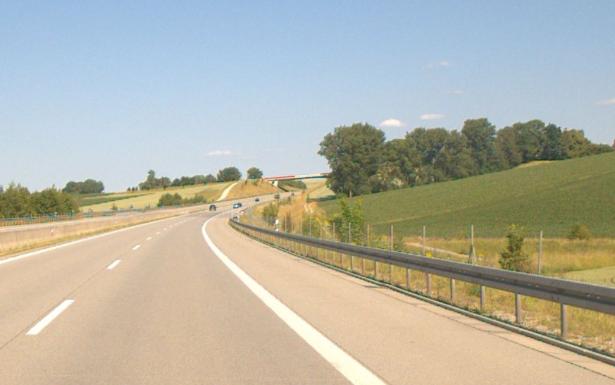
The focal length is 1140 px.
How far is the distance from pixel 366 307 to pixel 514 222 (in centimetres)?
2232

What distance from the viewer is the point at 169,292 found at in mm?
22576

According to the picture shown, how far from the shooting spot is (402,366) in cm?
1201

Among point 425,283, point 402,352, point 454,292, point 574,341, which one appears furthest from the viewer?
point 425,283

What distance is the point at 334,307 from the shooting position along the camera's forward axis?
1963 cm

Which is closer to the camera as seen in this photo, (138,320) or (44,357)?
(44,357)

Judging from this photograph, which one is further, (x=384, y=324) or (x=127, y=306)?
(x=127, y=306)

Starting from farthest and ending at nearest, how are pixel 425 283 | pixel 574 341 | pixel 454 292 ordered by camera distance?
pixel 425 283, pixel 454 292, pixel 574 341

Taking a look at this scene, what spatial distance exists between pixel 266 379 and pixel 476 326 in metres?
6.44

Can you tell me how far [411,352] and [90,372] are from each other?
13.1 feet

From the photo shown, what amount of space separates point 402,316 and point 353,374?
6982 millimetres

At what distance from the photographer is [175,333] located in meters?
14.9

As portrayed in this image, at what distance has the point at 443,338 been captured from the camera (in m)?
14.9

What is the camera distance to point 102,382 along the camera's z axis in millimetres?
10318

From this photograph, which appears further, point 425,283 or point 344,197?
point 344,197

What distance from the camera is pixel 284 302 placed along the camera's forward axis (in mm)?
20317

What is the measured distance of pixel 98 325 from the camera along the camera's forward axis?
15.6 meters

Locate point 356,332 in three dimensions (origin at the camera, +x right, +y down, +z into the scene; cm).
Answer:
(64, 180, 1541)

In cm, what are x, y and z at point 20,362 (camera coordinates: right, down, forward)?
(-298, 169, 1161)

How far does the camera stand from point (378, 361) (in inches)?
489

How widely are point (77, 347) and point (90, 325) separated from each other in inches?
109

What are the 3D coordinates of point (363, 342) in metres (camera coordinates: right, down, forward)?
(0.68, 1.77, 14.23)

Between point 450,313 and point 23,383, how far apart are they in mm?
10148
